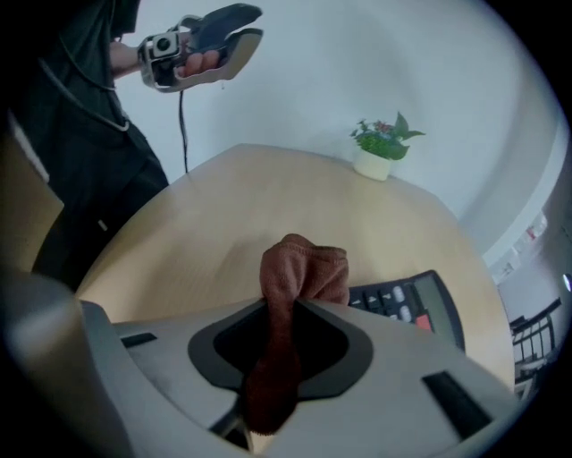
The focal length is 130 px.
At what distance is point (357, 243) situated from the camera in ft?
0.596

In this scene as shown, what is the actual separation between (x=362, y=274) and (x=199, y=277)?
0.188 m

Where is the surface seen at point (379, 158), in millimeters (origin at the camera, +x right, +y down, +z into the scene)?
(288, -209, 332)

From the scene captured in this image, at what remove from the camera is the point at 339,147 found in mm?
455

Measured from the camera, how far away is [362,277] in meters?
0.144

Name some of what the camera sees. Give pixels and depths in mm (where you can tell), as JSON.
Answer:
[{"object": "calculator", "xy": [410, 300]}, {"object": "brown cloth", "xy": [299, 269], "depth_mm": 105}]

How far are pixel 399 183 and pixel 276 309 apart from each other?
23.99 inches

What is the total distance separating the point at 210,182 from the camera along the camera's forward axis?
259 mm

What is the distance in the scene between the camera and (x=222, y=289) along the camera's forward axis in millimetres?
120

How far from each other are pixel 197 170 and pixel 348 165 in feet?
1.576

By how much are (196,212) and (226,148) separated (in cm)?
48.2

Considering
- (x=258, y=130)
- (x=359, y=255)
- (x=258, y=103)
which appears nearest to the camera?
(x=359, y=255)

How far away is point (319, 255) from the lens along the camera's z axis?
112 mm

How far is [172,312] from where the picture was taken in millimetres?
93

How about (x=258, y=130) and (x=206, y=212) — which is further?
(x=258, y=130)

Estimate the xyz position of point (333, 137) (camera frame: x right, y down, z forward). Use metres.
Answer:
(0.186, -0.340, 0.434)

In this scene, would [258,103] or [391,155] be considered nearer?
[391,155]

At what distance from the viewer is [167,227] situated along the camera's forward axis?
0.535 ft
